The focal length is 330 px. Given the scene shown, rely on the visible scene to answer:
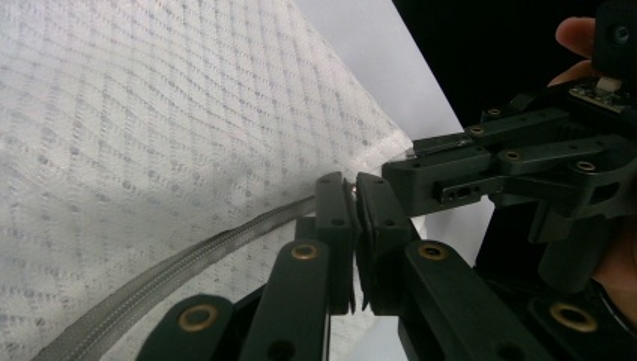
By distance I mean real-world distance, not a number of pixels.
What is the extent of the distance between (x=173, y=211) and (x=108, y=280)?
0.103ft

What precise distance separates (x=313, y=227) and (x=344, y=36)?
173 millimetres

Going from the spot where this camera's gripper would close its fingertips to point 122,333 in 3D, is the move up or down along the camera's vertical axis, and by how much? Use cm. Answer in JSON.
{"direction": "down", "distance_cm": 3.5}

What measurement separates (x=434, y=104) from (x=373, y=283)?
247 mm

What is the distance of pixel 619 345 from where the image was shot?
0.049 metres

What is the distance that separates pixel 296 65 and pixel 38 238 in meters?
0.123

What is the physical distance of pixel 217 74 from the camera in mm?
146

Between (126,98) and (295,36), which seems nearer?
(126,98)

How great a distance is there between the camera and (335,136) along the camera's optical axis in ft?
0.516

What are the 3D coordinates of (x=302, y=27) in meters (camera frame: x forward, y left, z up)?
(0.167, 0.007, 0.078)

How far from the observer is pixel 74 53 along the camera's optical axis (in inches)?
4.42

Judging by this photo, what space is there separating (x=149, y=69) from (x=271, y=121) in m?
0.054

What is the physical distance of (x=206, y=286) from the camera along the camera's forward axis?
0.107 meters

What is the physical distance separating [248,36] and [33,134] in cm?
9.8

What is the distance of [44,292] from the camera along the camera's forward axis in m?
0.094

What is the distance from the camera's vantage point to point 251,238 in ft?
0.427

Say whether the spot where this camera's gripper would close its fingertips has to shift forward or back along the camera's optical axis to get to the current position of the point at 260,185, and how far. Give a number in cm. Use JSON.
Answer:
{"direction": "forward", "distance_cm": 3.2}

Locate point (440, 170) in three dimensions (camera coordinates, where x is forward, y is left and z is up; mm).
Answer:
(140, -54, 4)

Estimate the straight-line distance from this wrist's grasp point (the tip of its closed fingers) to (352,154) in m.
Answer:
0.048

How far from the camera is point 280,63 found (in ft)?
0.528

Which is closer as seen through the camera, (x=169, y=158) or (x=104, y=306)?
(x=104, y=306)

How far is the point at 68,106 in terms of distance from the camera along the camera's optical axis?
0.107 meters

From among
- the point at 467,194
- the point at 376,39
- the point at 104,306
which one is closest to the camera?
the point at 104,306

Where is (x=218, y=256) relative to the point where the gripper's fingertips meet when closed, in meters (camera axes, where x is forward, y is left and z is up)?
(0.002, 0.045, -0.020)

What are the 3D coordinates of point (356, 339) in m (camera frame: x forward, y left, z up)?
(0.165, -0.020, -0.081)

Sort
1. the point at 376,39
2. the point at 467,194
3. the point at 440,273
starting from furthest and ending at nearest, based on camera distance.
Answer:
the point at 376,39 > the point at 467,194 > the point at 440,273

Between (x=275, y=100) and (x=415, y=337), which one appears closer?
(x=415, y=337)
